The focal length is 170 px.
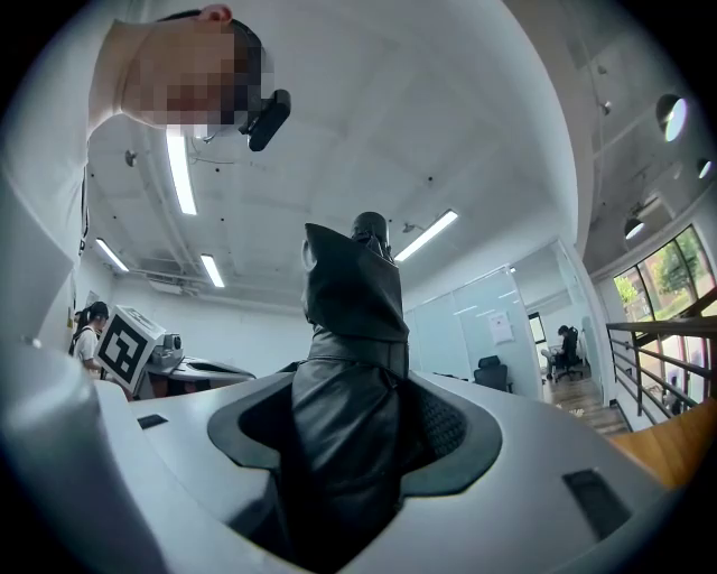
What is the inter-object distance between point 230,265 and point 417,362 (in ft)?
17.16

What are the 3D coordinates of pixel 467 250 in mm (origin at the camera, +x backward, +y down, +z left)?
(-2926, -718, -2140)

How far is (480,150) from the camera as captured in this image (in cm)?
173.4

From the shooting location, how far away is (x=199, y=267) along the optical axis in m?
3.45

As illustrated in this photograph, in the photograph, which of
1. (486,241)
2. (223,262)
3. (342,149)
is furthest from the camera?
(223,262)

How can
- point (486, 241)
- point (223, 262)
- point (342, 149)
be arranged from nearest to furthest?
1. point (342, 149)
2. point (486, 241)
3. point (223, 262)

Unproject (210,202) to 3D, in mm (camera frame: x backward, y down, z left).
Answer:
(-2206, -1473, 2546)

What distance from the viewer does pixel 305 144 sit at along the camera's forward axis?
177.2 cm

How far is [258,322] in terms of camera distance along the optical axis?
4241mm

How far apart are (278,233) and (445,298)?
365.0 cm

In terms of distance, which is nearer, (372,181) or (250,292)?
(372,181)

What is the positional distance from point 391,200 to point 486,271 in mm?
2089

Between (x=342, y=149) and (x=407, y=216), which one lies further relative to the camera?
(x=407, y=216)

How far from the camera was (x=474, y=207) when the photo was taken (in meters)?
2.67

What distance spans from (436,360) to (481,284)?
173.5 centimetres

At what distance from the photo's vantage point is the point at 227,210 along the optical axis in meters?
2.45

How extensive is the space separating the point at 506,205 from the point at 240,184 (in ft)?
14.57

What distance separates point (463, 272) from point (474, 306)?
689mm

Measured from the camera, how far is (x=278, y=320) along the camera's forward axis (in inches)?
177.99

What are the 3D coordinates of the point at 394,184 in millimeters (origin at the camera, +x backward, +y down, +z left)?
(-2432, -1642, -596)

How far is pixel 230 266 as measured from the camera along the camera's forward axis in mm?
3886

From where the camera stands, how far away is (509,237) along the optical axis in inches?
87.76
